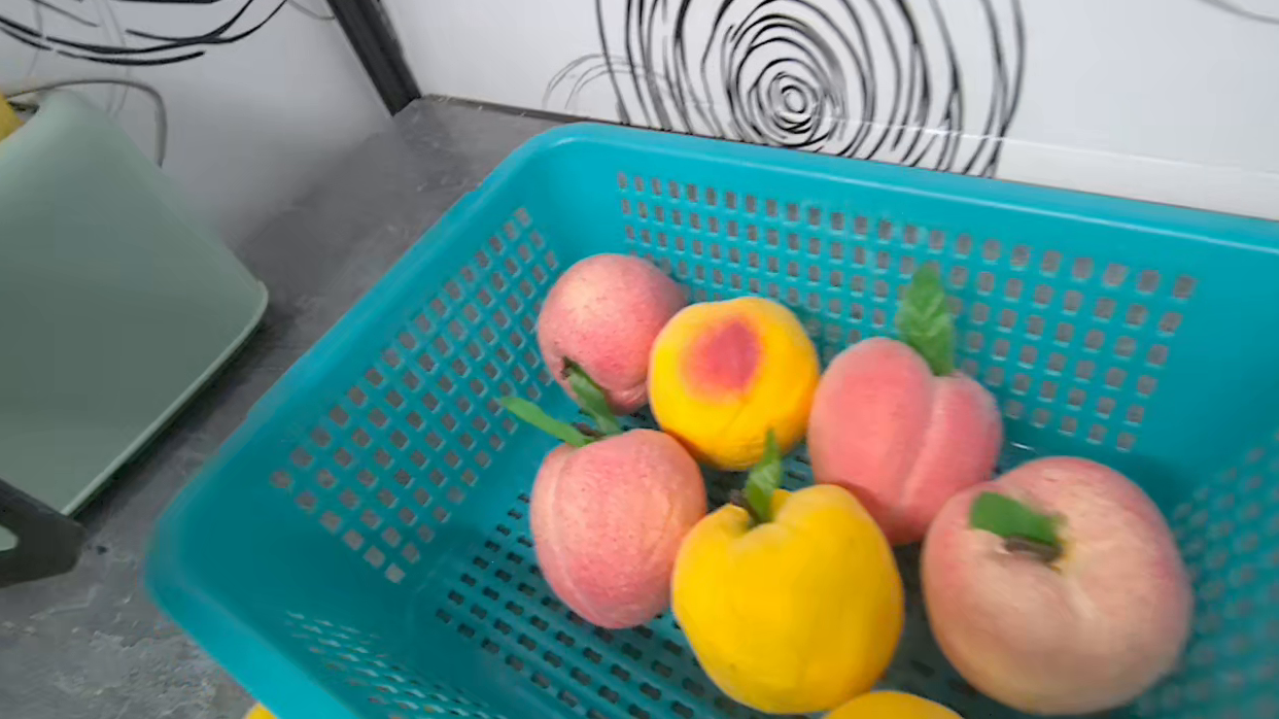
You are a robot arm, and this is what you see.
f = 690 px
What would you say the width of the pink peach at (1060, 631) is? 7.4 cm
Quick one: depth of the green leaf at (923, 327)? 26.2 cm
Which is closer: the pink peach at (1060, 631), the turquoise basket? the pink peach
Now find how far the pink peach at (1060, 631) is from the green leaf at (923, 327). 10.8 cm
